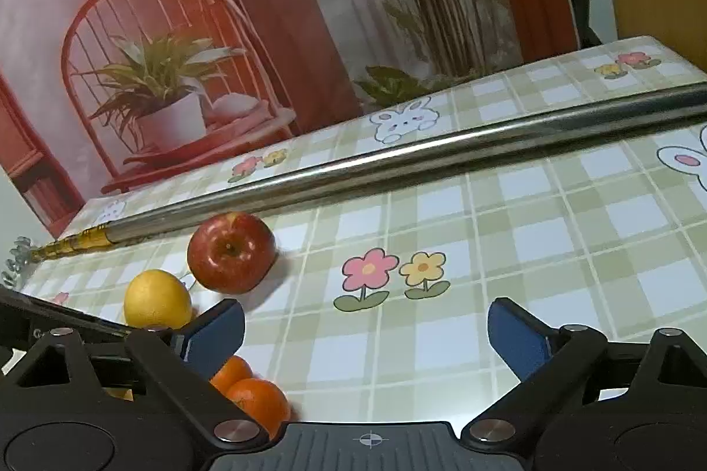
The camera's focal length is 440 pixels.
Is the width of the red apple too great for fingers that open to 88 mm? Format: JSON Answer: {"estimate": false}
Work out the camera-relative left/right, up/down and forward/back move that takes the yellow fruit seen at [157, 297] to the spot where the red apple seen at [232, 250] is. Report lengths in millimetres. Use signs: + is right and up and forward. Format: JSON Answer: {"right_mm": 53, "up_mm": 34, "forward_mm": 21}
